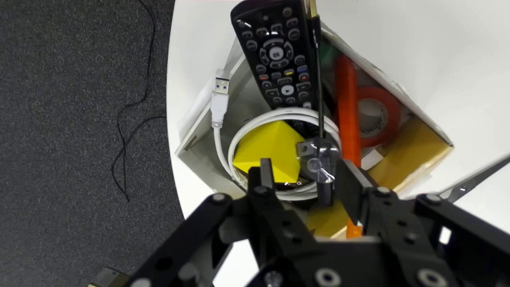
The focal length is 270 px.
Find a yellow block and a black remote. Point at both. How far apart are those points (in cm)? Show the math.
Yellow block: pixel (269, 142), depth: about 25.6 cm
Black remote: pixel (269, 22), depth: about 18.2 cm
Gap across the image: about 8.0 cm
Depth gap = 25.6 - 18.2 = 7.4 cm
Total distance = sqrt(gap across the image^2 + depth gap^2) = sqrt(8.0^2 + 7.4^2) = 10.9 cm
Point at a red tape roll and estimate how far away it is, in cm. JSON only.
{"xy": [374, 136], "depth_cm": 29.4}
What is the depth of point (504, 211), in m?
0.31
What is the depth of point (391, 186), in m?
0.24
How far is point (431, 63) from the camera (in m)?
0.28
